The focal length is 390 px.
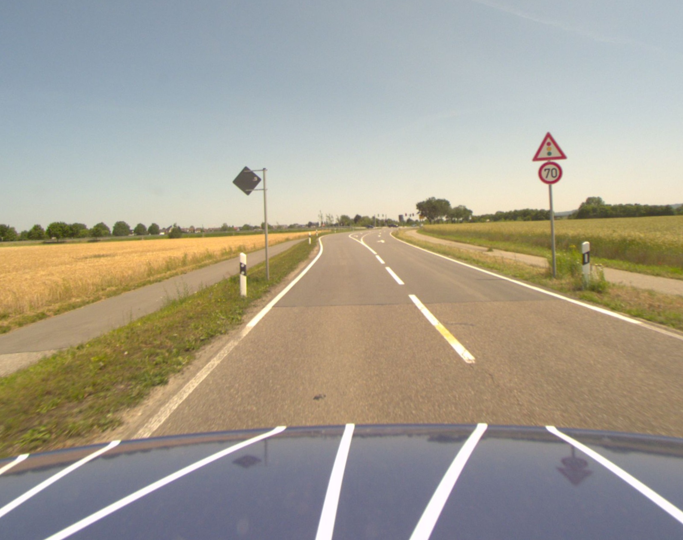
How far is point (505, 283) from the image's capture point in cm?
1050

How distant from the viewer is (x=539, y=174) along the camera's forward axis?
31.9 feet

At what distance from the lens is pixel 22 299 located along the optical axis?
11.5 meters

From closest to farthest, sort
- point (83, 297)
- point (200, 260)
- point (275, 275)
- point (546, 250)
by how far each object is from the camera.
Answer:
point (275, 275), point (83, 297), point (546, 250), point (200, 260)

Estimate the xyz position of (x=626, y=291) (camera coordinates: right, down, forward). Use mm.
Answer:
(7084, 509, 9637)

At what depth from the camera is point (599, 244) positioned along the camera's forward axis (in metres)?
18.1

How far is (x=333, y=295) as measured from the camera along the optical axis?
9.35 meters

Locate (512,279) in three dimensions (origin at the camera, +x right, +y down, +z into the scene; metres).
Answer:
(4.86, 0.25, 11.07)

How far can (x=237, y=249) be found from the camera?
3579 centimetres

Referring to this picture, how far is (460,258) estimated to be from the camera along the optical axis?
17391 millimetres

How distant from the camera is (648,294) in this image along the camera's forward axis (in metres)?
10.0

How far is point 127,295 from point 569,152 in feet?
48.8

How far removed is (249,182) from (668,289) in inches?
469

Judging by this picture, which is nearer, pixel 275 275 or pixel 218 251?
pixel 275 275

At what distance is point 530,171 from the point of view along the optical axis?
32.0 feet

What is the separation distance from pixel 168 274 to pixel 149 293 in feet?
19.4

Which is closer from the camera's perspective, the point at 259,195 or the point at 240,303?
the point at 240,303

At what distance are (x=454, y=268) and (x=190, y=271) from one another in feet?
46.7

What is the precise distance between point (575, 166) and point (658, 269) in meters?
7.62

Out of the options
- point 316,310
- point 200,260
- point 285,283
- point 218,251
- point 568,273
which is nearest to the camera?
point 316,310

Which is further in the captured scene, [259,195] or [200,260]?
[200,260]

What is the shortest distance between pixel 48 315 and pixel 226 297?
5.73m

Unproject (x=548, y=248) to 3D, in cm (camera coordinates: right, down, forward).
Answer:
(1208, -132, 2245)
